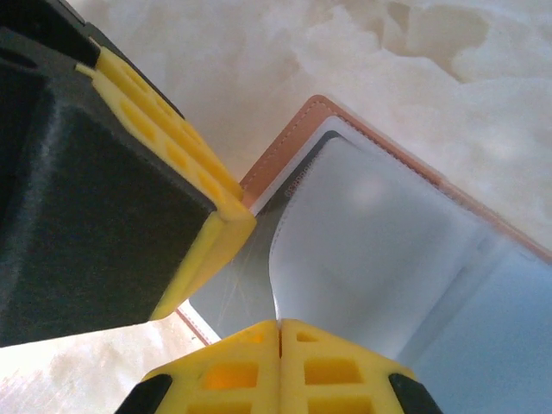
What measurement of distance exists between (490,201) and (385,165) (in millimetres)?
37

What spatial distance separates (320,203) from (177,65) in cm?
10.4

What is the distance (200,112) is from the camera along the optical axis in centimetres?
15.7

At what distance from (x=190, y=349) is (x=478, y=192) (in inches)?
4.90

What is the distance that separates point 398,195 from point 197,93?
0.338ft

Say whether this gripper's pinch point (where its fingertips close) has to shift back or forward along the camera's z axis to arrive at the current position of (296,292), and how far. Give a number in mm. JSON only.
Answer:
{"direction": "forward", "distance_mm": 25}

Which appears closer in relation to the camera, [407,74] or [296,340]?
[296,340]

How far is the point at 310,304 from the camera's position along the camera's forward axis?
0.382 ft

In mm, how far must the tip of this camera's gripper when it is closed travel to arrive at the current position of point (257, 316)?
32

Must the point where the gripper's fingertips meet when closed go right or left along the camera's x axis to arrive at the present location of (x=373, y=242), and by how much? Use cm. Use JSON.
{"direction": "right", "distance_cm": 3.2}

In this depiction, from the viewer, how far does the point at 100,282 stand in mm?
71

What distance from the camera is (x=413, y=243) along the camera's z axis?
0.110 meters

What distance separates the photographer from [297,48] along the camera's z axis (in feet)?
0.483

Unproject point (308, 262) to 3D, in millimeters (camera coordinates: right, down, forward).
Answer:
(11, 18, 119)

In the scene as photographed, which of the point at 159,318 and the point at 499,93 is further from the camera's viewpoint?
the point at 499,93

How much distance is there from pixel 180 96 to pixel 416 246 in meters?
0.124

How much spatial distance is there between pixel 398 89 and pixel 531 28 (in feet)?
0.160

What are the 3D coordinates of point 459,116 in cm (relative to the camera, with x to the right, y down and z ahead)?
(6.7, -3.4, 12.3)

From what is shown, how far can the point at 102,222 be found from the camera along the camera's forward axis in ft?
0.207

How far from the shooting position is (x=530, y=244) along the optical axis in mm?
109

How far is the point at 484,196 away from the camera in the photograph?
4.55 inches

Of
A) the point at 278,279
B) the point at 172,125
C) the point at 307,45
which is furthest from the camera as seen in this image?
the point at 307,45

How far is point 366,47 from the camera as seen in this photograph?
0.453 ft

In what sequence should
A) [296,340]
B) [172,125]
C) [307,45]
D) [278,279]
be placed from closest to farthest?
[296,340] < [172,125] < [278,279] < [307,45]

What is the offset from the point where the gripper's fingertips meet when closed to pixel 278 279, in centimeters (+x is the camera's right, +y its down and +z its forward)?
(0.0, -1.0, 2.9)

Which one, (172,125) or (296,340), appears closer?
(296,340)

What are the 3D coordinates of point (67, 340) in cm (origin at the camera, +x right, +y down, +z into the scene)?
(-9.8, 6.1, 15.8)
